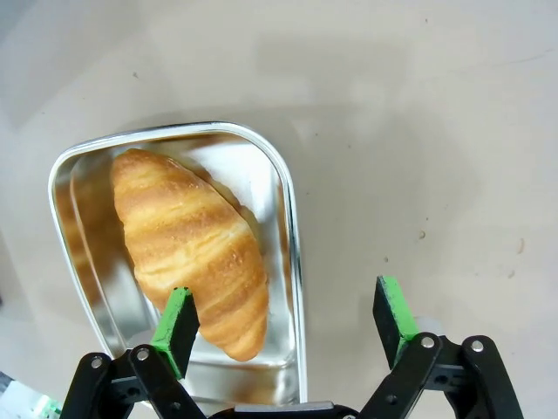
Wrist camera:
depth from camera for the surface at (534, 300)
about 184 millimetres

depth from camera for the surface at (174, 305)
about 121 millimetres

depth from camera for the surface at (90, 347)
about 256 millimetres

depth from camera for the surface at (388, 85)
about 150 millimetres

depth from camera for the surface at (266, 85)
about 157 millimetres

